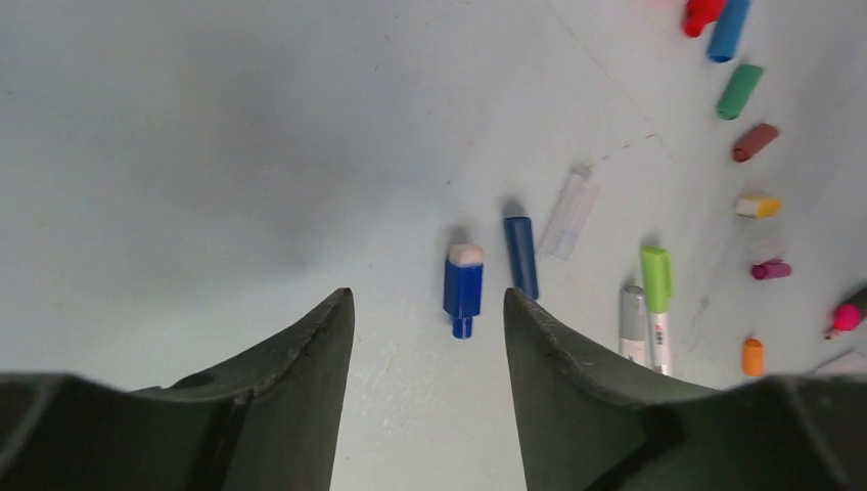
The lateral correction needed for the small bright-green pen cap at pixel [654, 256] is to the right.
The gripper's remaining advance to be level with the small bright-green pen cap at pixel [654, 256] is 0.068 m.
